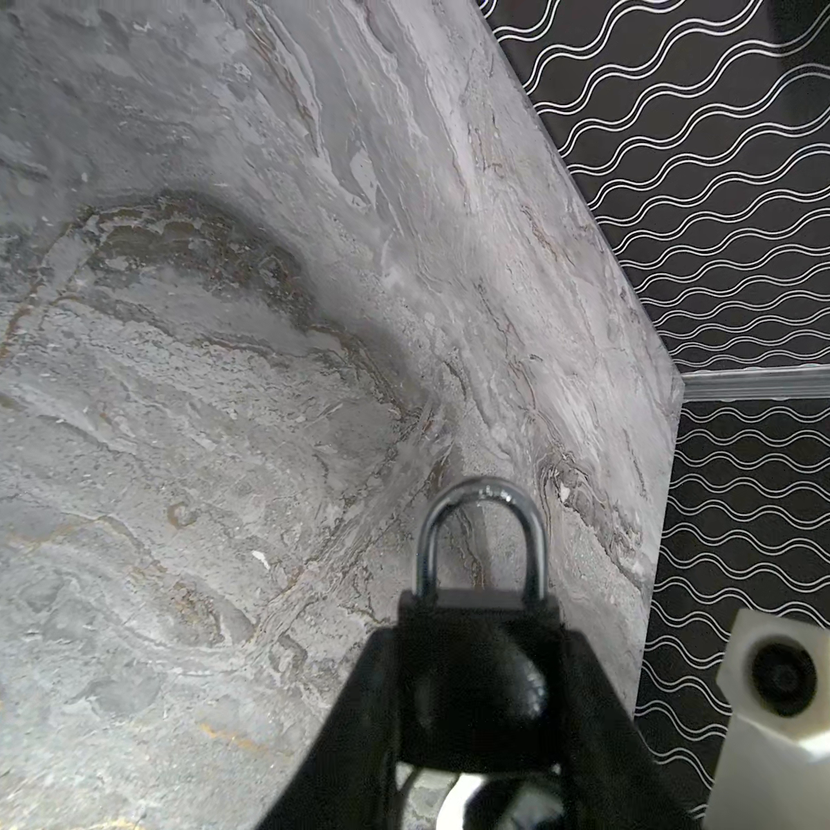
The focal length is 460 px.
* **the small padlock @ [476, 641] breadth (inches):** 1.2
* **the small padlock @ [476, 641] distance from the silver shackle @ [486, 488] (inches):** 1.0
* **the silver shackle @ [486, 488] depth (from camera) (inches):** 3.5
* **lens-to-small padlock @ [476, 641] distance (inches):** 3.4
